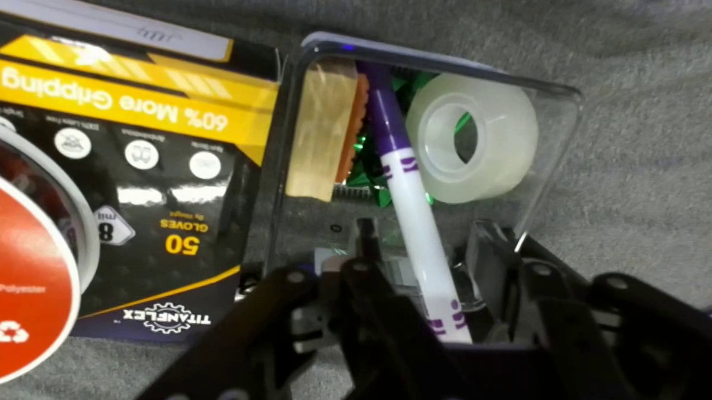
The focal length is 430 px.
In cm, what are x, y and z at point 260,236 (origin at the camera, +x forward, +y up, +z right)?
(25.1, -2.1, -5.6)

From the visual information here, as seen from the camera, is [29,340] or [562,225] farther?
[562,225]

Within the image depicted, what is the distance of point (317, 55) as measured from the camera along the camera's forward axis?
0.155 meters

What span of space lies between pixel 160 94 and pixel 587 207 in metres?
0.250

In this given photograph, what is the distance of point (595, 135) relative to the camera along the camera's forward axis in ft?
0.812

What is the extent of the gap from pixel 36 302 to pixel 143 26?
106mm

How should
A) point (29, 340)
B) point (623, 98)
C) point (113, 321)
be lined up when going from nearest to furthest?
point (29, 340) → point (113, 321) → point (623, 98)

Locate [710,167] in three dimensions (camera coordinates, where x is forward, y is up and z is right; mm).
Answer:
(272, 20, 220)

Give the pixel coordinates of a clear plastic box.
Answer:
(555, 92)

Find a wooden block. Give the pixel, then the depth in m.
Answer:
[321,128], 0.163 m

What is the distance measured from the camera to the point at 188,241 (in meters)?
0.174

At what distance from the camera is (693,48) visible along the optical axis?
22.9 centimetres

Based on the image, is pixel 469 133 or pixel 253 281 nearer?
pixel 469 133

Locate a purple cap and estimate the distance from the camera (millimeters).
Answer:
(386, 117), 183 millimeters

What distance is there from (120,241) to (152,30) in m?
0.081

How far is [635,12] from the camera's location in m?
0.212

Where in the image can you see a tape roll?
(475, 137)

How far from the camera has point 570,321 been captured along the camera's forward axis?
97 mm

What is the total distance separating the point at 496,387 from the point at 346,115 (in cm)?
10.8

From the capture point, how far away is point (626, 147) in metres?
0.255

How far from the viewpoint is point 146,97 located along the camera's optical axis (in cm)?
14.5
